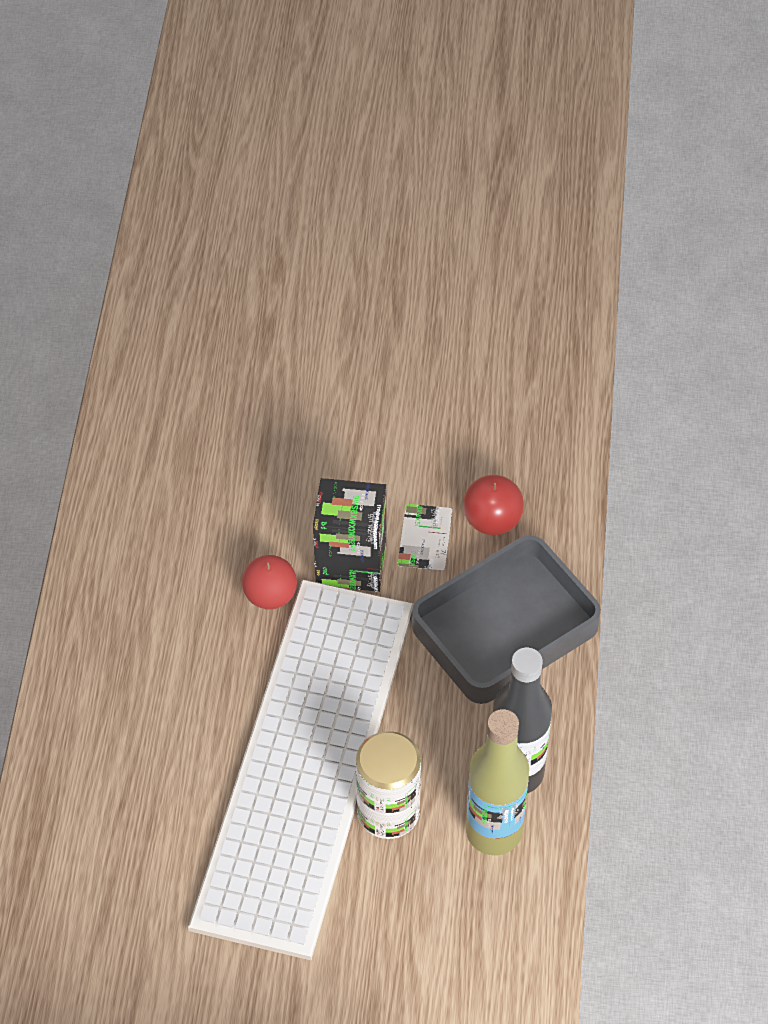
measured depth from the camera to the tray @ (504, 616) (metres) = 2.57
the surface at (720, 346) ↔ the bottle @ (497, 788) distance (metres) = 1.63
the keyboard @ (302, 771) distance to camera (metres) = 2.45
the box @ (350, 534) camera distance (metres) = 2.50
